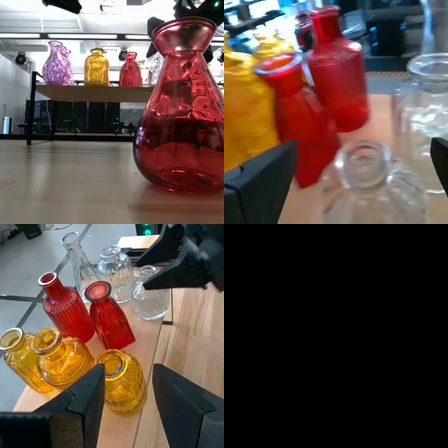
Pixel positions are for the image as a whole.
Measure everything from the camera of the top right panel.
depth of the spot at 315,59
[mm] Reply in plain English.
The spot at 315,59 appears at a camera distance of 195mm.
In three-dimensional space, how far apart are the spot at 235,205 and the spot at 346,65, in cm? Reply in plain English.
The straight-line distance between the spot at 235,205 and the spot at 346,65 is 15.8cm.
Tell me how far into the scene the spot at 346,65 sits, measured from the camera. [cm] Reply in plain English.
From the lens, the spot at 346,65 is about 19.4cm away.
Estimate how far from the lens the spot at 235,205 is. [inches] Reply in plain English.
In camera coordinates, the spot at 235,205 has a depth of 2.3in.
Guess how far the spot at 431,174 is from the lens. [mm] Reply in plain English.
The estimated depth of the spot at 431,174 from the camera is 144mm.
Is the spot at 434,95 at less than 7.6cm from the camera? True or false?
False.
